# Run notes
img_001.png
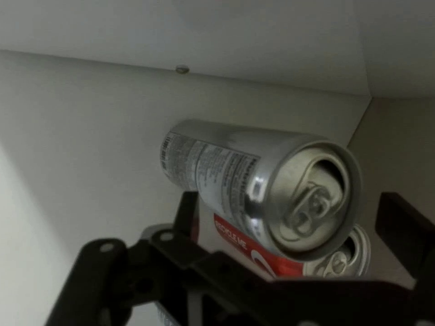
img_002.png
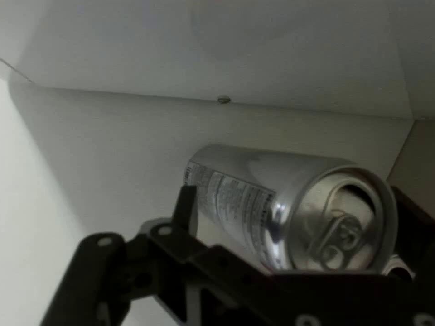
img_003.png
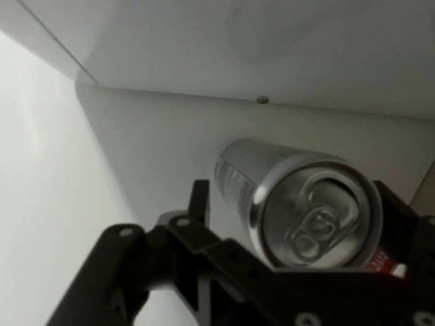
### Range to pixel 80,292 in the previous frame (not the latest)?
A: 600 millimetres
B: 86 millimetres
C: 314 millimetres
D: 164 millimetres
B: 86 millimetres

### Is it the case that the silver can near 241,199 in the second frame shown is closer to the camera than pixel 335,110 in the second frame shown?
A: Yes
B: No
A: Yes

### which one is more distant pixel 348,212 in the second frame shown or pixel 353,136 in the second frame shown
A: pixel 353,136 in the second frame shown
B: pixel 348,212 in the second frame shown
A: pixel 353,136 in the second frame shown

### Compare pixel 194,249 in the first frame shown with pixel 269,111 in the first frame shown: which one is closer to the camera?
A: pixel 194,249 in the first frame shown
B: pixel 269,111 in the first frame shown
A: pixel 194,249 in the first frame shown

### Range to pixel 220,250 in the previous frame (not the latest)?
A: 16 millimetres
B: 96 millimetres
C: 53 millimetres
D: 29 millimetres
B: 96 millimetres

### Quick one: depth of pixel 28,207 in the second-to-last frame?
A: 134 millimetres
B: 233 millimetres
B: 233 millimetres

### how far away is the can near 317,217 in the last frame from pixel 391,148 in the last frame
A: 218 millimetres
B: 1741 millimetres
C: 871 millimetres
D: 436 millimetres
A: 218 millimetres

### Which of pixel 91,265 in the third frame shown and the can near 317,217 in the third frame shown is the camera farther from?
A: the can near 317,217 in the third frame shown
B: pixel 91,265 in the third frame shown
A: the can near 317,217 in the third frame shown

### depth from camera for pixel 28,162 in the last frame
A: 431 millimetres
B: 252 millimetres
B: 252 millimetres

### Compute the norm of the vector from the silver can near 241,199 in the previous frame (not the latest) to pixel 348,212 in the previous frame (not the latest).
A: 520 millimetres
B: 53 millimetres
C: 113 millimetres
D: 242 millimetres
B: 53 millimetres

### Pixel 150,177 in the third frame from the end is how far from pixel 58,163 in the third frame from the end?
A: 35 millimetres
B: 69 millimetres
B: 69 millimetres

